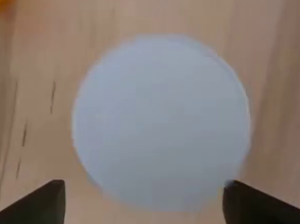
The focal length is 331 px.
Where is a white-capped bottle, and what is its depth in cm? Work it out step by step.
Position in the image: (162, 120)
Edge pixels: (71, 123), (249, 123)
Apparent span = 249 − 71 = 178 px
Real span ≈ 4.4 cm
Distance from the camera = focal length × real span ÷ apparent span = 331 × 4.4 ÷ 178 = 8.2 cm
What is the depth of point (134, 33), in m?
0.143
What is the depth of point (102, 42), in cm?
14.3
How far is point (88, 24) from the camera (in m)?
0.143
